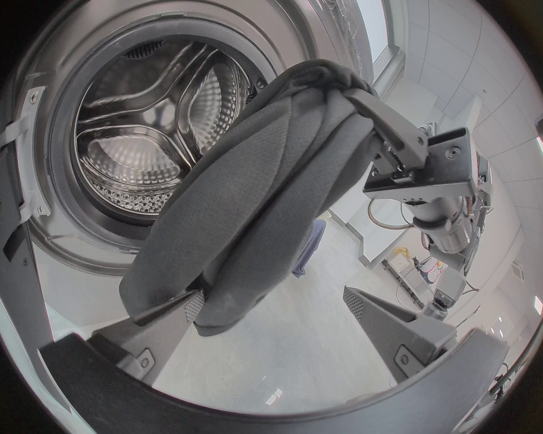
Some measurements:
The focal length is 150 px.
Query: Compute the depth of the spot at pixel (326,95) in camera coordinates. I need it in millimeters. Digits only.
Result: 75
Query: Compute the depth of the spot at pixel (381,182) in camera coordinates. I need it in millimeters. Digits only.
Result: 114
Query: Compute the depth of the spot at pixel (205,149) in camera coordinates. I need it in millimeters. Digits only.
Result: 453
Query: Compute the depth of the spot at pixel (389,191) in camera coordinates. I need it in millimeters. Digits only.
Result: 106
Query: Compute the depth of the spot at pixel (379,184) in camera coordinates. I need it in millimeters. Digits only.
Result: 115
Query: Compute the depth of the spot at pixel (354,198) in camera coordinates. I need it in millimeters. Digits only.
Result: 2072
